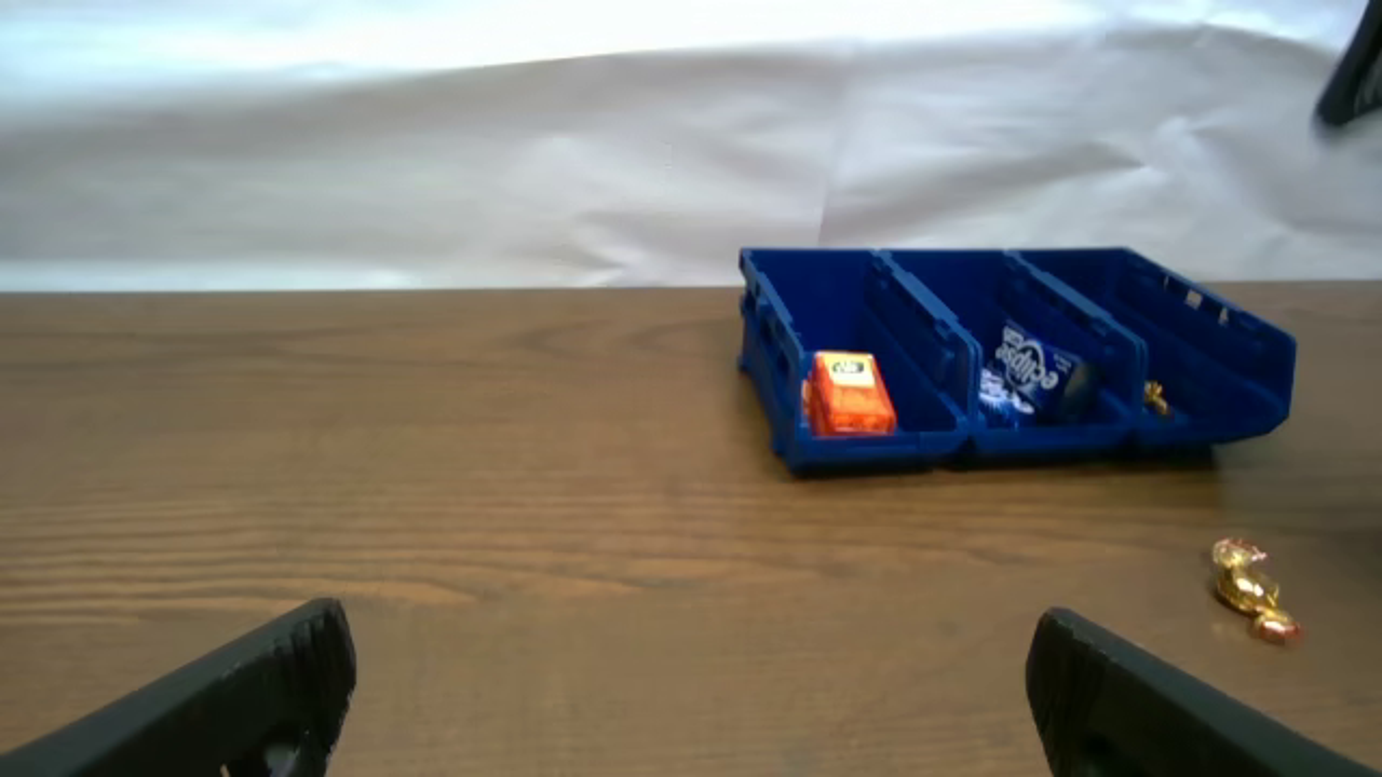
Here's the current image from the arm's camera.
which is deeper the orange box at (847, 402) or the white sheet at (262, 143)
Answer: white sheet
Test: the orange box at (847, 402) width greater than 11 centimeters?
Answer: No.
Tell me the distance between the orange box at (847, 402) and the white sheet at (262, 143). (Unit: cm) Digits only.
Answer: 46.9
